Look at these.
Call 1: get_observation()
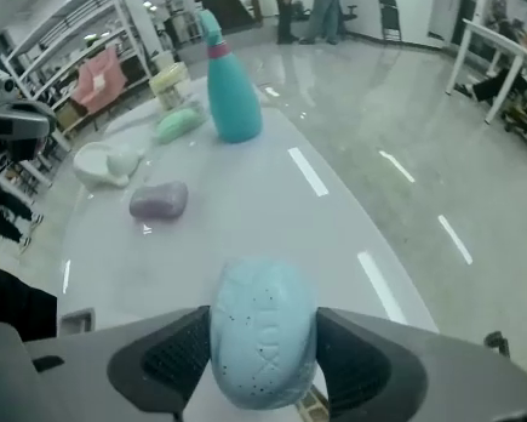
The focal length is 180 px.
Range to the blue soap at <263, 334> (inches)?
2.8 in.
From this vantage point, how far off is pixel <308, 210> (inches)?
8.1 in.
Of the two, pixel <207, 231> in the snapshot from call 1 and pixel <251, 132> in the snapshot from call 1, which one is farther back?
Pixel <251, 132> in the snapshot from call 1.
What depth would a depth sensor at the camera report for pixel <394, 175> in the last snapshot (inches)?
29.2 in.
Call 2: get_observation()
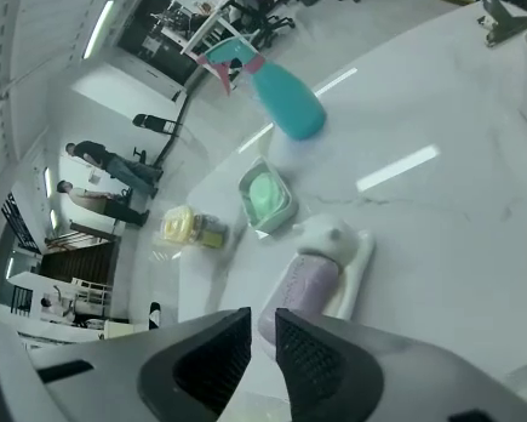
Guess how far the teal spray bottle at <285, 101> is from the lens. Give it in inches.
9.7 in.
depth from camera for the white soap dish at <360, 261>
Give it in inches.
6.6 in.
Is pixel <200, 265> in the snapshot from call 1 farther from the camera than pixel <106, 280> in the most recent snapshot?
Nope.
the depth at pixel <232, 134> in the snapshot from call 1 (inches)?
11.3 in.
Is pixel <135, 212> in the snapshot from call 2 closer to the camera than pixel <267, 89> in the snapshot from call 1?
Nope.
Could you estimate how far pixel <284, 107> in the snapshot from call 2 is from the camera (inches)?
10.0 in.
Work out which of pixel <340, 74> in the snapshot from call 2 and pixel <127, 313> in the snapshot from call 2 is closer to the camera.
Pixel <340, 74> in the snapshot from call 2.
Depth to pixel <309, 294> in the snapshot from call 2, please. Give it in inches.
6.1 in.
